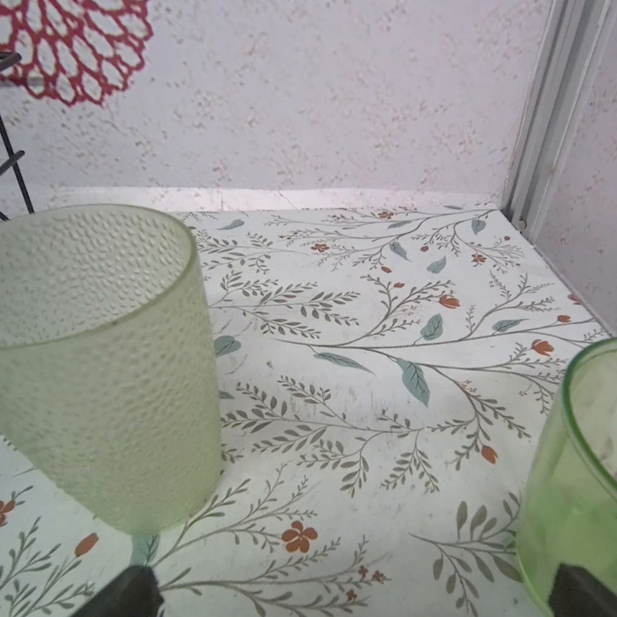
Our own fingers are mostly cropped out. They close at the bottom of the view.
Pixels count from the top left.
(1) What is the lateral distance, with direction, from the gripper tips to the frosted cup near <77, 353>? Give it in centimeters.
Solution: left 7.2
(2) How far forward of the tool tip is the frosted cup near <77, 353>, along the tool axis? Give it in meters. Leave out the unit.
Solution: 0.035
